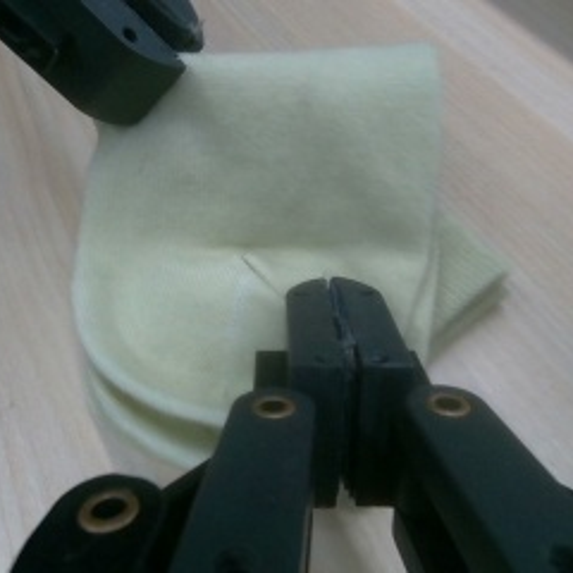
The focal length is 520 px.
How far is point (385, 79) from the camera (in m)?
0.091
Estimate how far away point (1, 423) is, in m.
0.124
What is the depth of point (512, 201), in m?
0.145
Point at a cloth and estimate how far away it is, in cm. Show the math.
Location: (261, 192)
Opposite edges: (75, 298), (436, 179)
Size in pixels = sqrt((436 - 75)^2 + (298 - 179)^2) = 380 px
Physical size ≈ 7.6 cm
Depth = focal length * physical size / size in pixels = 520 * 7.6 / 380 = 10.4 cm
